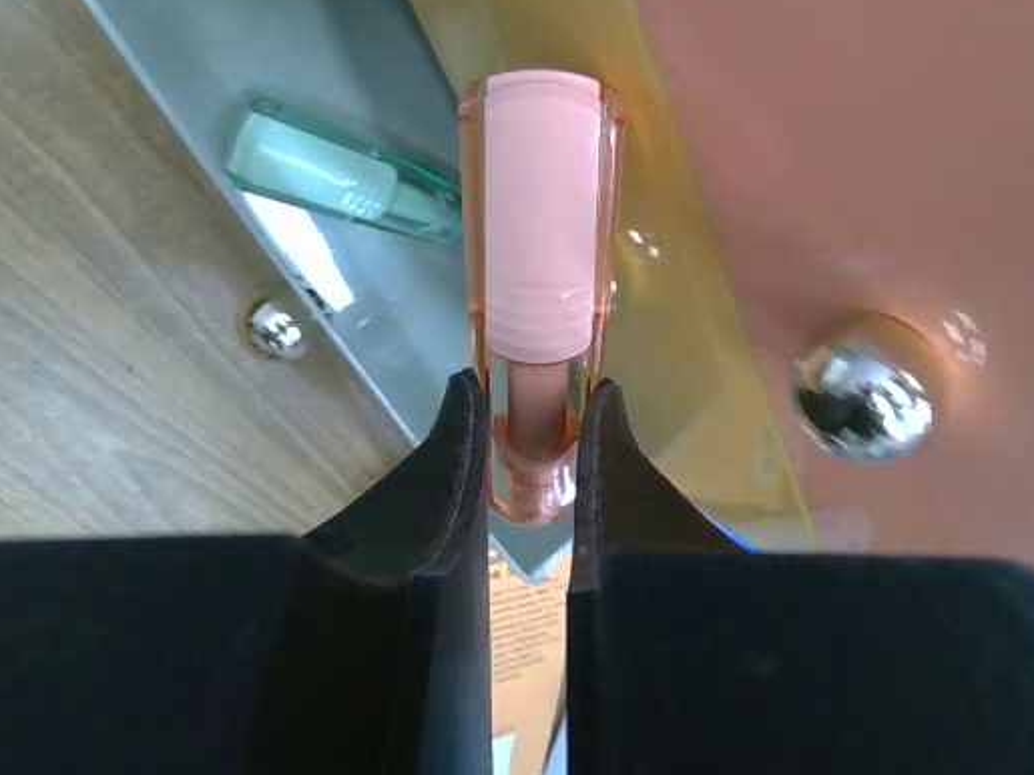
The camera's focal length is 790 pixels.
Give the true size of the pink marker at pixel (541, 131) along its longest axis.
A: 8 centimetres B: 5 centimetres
A
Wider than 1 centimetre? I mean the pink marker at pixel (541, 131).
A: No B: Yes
B
